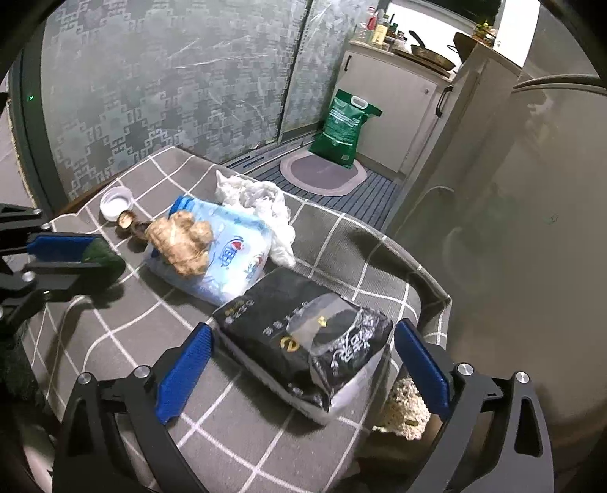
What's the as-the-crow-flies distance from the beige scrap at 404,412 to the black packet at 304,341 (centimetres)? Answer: Roughly 7.7 centimetres in a straight line.
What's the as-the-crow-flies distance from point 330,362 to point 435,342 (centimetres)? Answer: Roughly 8.6 centimetres in a straight line.
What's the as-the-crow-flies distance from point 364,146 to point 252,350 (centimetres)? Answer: Roughly 139.4 centimetres in a straight line.
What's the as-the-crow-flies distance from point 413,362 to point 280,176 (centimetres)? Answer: Roughly 104.7 centimetres in a straight line.
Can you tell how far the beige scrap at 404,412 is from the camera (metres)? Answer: The camera is 0.098 metres from the beige scrap at 404,412.
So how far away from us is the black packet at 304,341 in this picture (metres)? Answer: It's roughly 0.089 metres from the lens.
